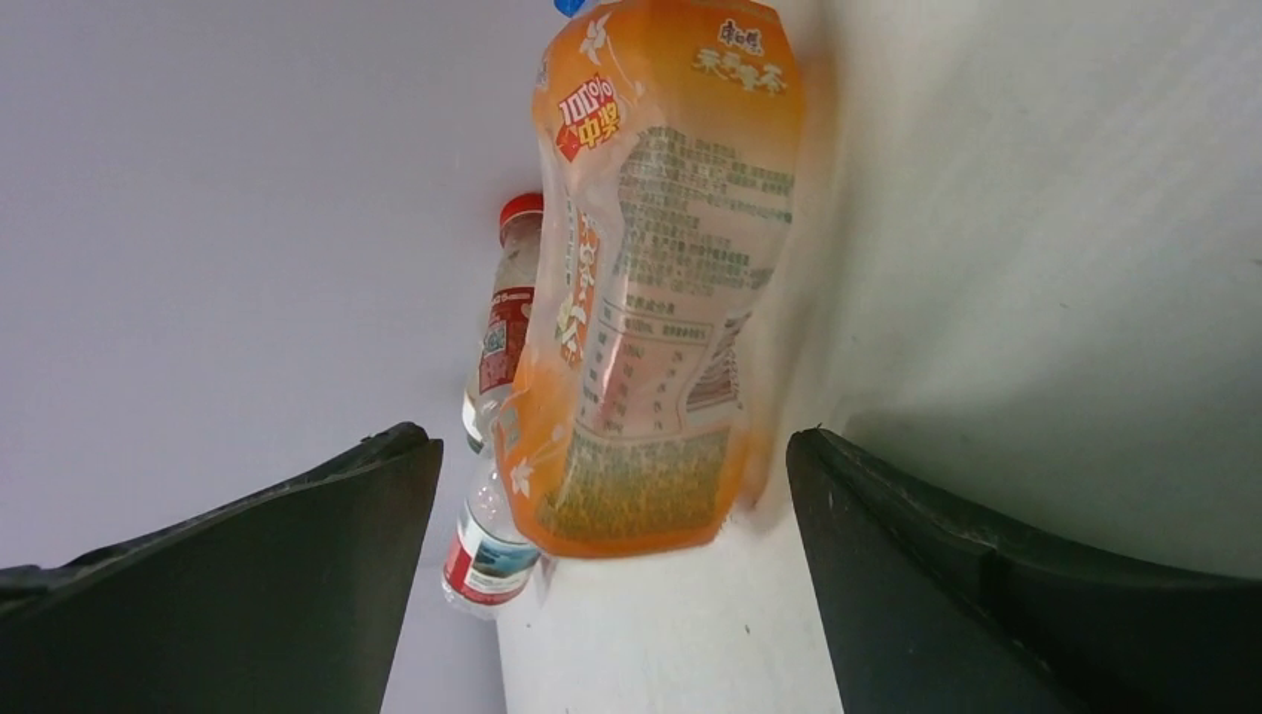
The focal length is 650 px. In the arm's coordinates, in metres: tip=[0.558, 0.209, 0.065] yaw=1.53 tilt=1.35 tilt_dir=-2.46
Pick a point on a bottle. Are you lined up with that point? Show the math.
Bottle: pixel (493, 557)
Spot straight below the gripper: (634, 434)
Offset right in the image ≈ -0.266 m
Offset up in the image ≈ -0.124 m
Image right, in the arm's axes = (cos(yaw), sin(yaw)) = (cos(1.53), sin(1.53)) = (0.041, 0.999)
Image up, in the arm's axes = (-sin(yaw), cos(yaw)) = (-0.999, 0.041)
Move = offset right · image right + offset up · image up = -0.266 · (0.041, 0.999) + (-0.124) · (-0.999, 0.041) = (0.113, -0.271) m
Target = tip + move = (0.558, 0.209) + (0.113, -0.271) = (0.671, -0.062) m
Length of the move = √(0.113² + (-0.271)²) = 0.294 m
Lined up (within 0.02 m)? 0.294 ≥ 0.02, so no
